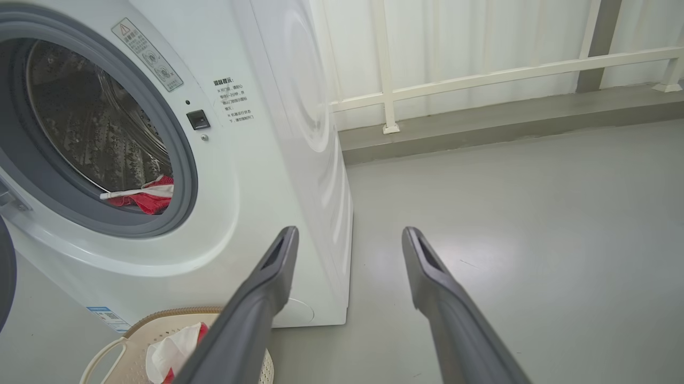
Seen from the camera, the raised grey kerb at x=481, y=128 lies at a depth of 976 mm.
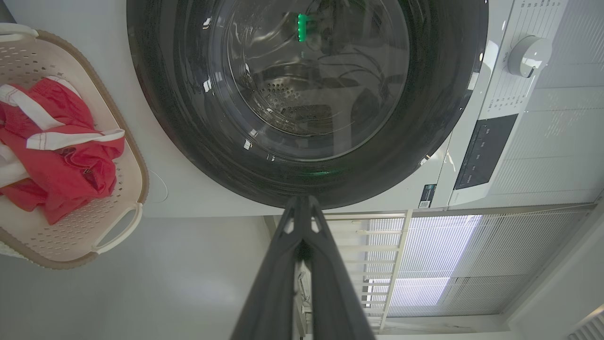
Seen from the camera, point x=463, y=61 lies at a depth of 287 mm.
